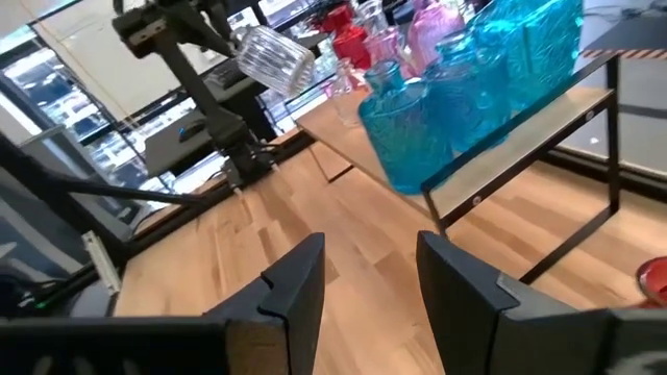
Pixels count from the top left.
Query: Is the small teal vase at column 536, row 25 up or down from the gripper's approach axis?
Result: Up
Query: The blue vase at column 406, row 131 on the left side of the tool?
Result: Nope
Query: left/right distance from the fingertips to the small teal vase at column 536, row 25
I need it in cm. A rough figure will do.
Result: Right 14 cm
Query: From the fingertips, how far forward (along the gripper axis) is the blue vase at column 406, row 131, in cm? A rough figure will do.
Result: 17 cm
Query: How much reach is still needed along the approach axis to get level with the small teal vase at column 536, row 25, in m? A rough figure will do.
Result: 0.19 m
